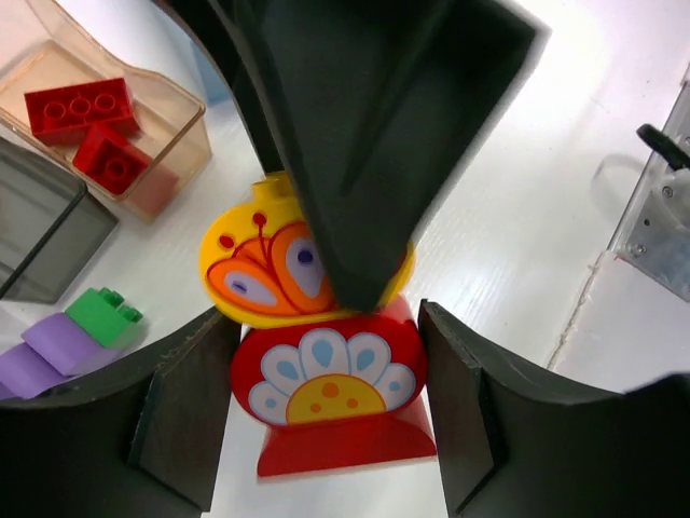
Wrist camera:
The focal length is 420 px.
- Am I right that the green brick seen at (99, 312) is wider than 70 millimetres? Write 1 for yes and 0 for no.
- 0
